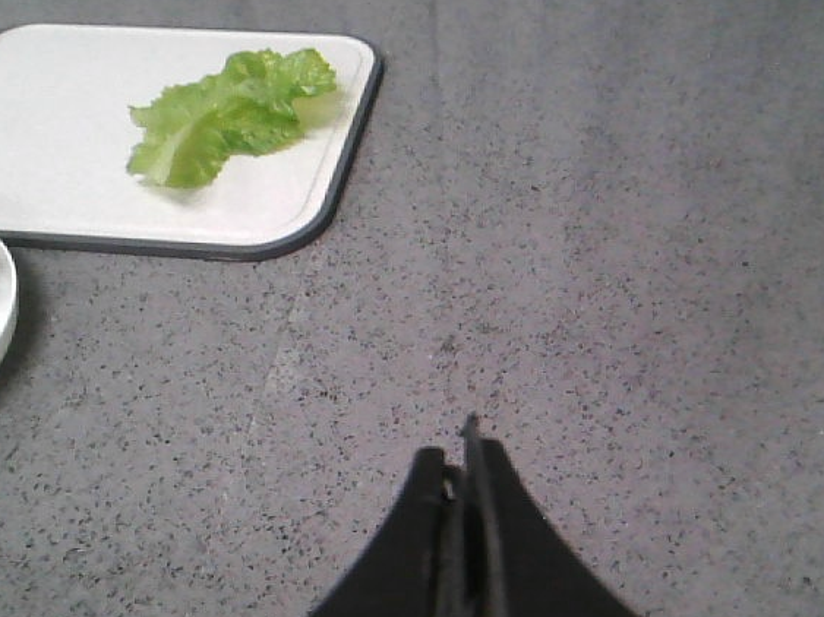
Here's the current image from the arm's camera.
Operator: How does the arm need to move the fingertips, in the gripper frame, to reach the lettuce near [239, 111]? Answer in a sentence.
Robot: Relative to the gripper's fingertips, the lettuce near [239, 111] is positioned 5.4 inches left, 0.9 inches up and 14.7 inches forward.
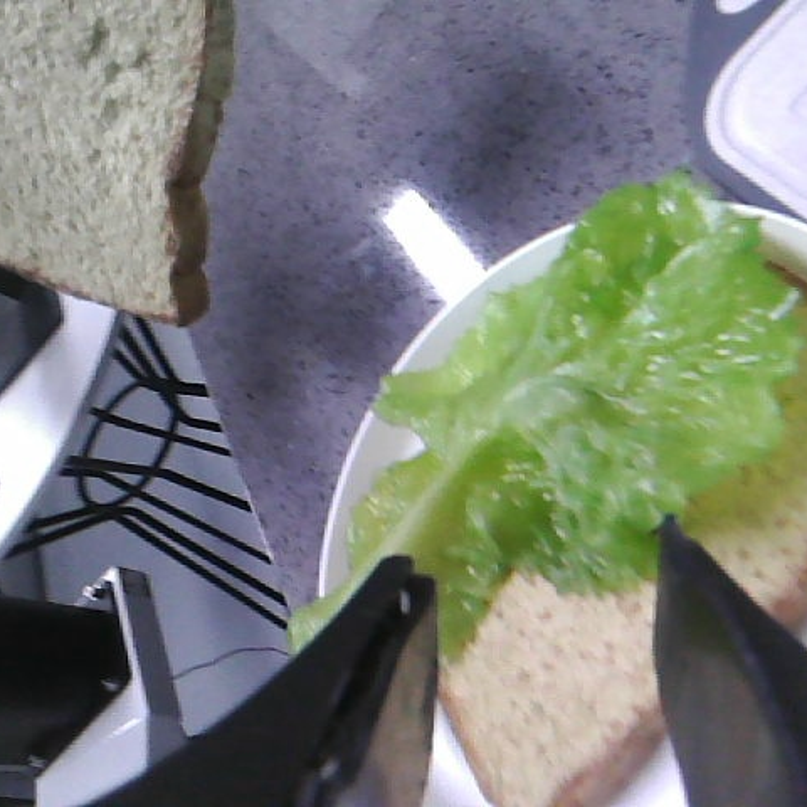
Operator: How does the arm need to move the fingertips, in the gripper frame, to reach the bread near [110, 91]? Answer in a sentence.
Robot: Relative to the gripper's fingertips, the bread near [110, 91] is positioned 4.5 inches left, 2.6 inches up and 5.5 inches forward.
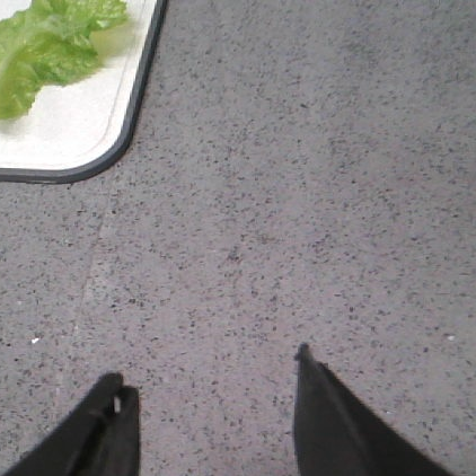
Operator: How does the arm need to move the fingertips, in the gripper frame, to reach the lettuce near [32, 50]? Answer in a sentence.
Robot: Relative to the gripper's fingertips, the lettuce near [32, 50] is positioned 5.1 inches left, 2.7 inches up and 13.3 inches forward.
